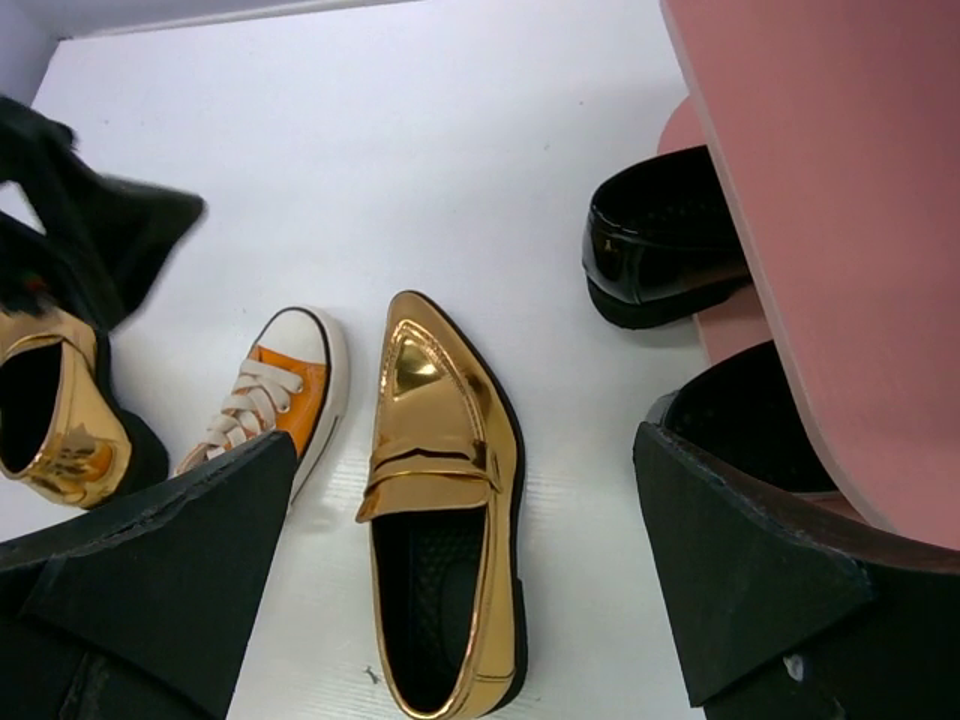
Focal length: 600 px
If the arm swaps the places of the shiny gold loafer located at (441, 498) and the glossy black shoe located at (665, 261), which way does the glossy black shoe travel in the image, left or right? left
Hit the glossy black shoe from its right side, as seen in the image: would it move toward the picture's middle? yes
